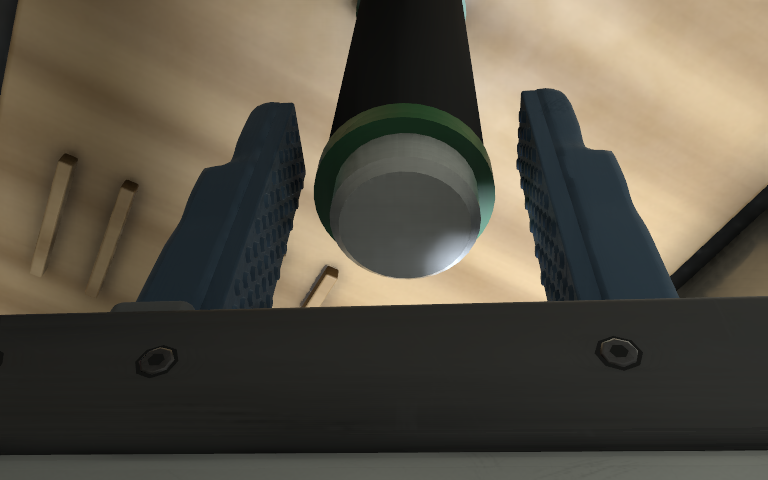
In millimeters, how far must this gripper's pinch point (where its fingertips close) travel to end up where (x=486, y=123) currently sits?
107

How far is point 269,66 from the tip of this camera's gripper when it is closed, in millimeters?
109

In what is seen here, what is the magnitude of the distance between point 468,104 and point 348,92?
0.091ft

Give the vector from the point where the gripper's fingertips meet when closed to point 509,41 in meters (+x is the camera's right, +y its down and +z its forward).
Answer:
(0.039, -0.046, 0.079)

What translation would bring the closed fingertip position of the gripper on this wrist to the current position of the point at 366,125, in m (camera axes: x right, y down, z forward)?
(-0.009, 0.004, -0.032)

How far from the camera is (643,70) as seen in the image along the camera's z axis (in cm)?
24.5

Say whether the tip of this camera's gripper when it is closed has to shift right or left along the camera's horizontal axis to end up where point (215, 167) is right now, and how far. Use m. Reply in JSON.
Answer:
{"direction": "left", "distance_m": 0.040}

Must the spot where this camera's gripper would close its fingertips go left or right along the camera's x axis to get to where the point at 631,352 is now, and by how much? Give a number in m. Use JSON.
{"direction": "right", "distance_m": 0.020}

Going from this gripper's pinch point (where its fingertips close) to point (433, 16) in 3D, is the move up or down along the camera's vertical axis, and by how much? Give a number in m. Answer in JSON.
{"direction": "up", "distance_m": 0.034}

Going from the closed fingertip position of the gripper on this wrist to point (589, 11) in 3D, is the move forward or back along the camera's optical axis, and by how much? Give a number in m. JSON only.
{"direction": "forward", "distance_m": 0.071}

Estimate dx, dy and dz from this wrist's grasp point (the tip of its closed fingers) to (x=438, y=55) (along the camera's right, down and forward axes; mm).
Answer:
(7, -18, -2)

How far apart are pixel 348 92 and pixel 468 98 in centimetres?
2.8

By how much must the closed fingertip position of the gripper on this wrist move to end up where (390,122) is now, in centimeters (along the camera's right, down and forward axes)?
(-0.5, 0.3, -3.2)

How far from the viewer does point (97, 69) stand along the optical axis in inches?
10.03

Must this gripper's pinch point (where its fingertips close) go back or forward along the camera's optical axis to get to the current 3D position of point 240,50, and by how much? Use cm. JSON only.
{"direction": "forward", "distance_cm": 8.6}

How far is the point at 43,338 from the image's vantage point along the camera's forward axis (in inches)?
3.12

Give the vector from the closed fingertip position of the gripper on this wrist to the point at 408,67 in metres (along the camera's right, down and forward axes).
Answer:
(0.000, -0.013, -0.012)

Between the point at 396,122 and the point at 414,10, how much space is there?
0.07m

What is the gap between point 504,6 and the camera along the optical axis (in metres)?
0.23

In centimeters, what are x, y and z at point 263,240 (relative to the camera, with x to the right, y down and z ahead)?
(-2.2, 0.0, 12.4)
